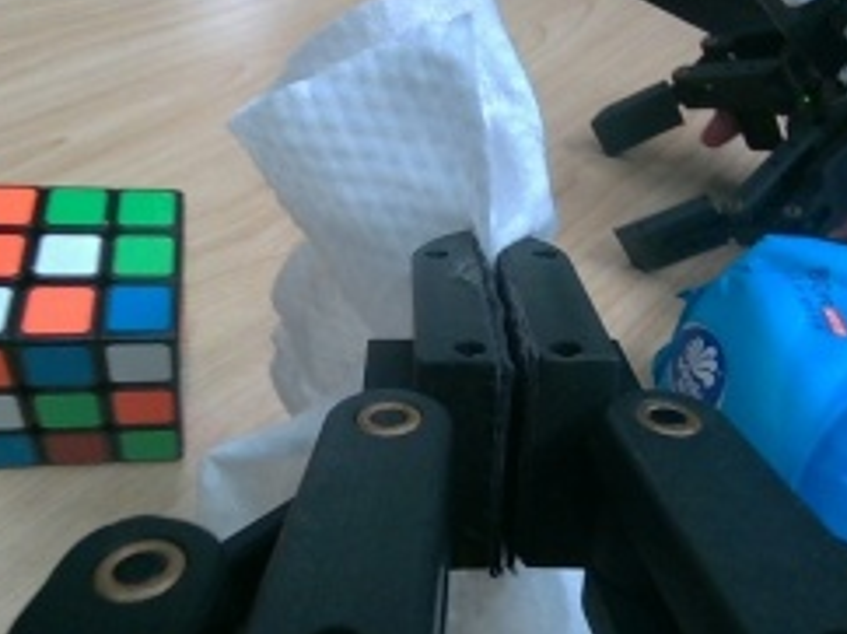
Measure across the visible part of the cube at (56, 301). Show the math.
Actual size ≈ 7.6 cm
Edges: (56, 187), (56, 464)
Size in the image = 464 - 187 = 277 px
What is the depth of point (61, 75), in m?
0.340
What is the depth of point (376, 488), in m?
0.062
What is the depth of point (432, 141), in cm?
10.7
